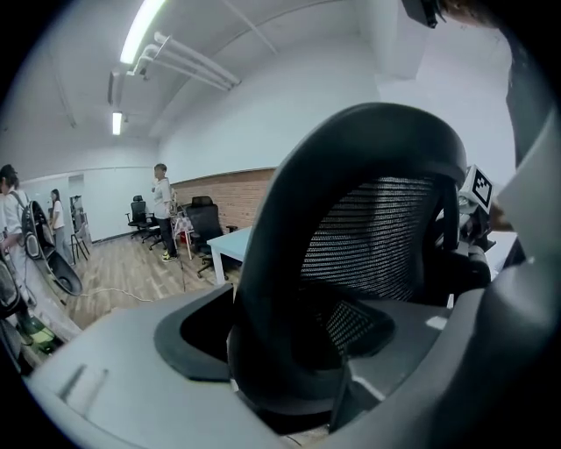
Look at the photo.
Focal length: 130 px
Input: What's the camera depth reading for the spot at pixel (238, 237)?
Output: About 1.21 m.
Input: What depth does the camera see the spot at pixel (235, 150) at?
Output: About 1.65 m.
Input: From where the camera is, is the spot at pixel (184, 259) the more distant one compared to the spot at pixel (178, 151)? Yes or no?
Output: No.
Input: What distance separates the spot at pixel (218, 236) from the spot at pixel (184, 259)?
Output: About 0.86 m.
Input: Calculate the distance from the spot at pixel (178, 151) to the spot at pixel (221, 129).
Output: About 1.79 m.
